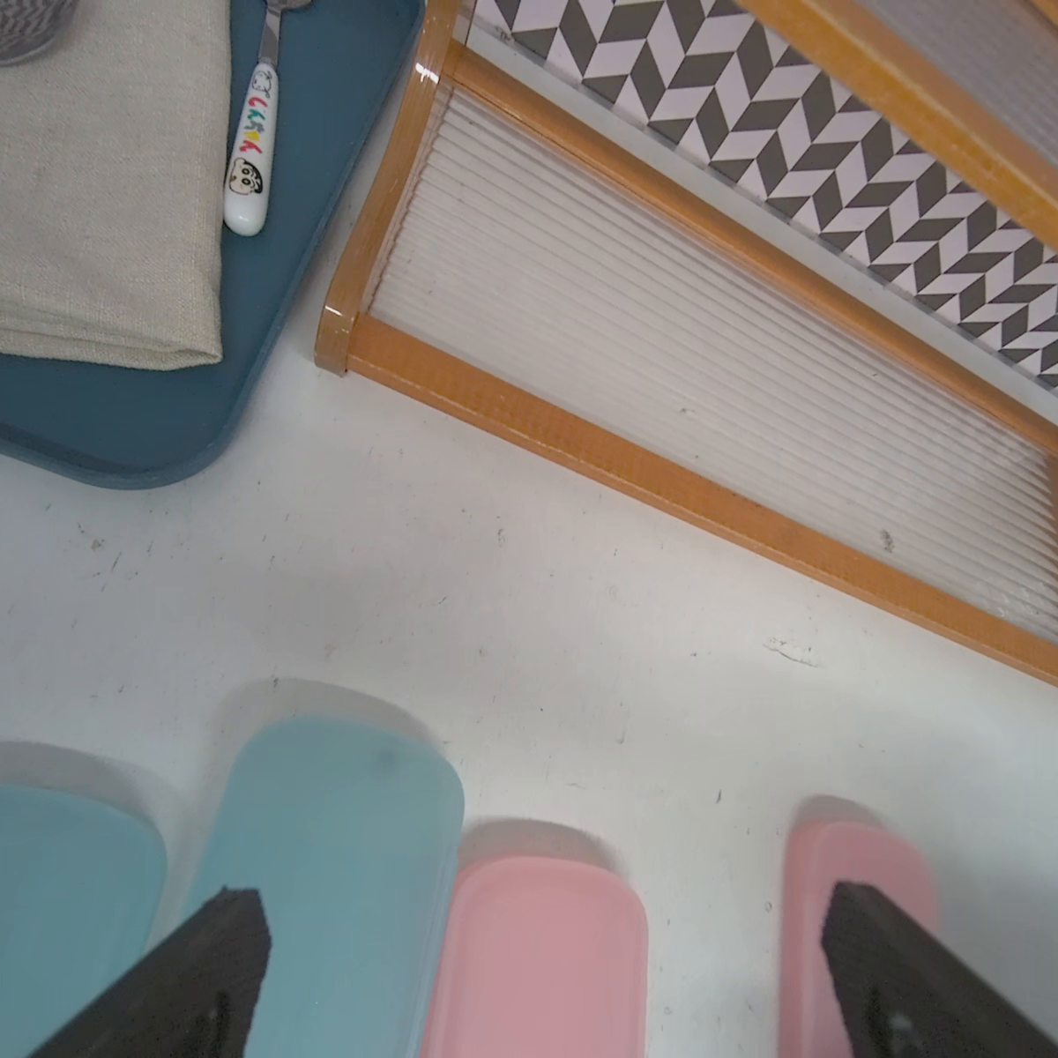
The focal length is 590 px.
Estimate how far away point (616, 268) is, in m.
0.331
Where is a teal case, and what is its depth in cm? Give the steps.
Pixel: (345, 825)
Opposite edges: (198, 866), (444, 916)
Size in pixels = sqrt((444 - 198)**2 + (916 - 866)**2) = 251 px
True size ~ 8.1 cm
Distance from the camera = focal length * true size / size in pixels = 590 * 8.1 / 251 = 19.0 cm
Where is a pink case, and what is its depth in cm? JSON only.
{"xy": [545, 933], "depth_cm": 21.5}
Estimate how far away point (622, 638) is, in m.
0.271
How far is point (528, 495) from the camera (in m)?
0.274
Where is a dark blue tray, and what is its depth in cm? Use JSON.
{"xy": [78, 413], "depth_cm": 20.9}
